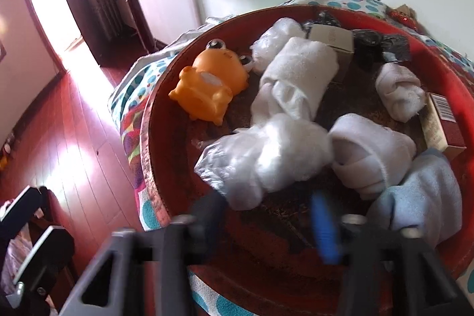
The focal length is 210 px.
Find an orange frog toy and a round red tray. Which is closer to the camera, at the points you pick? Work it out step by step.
Orange frog toy: at (207, 86), depth ≈ 14.3 cm
Round red tray: at (276, 277), depth ≈ 10.1 cm
Depths: 10.1 < 14.3
Closer: round red tray
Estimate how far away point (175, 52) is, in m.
0.518
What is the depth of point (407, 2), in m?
0.287
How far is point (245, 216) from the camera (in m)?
0.129
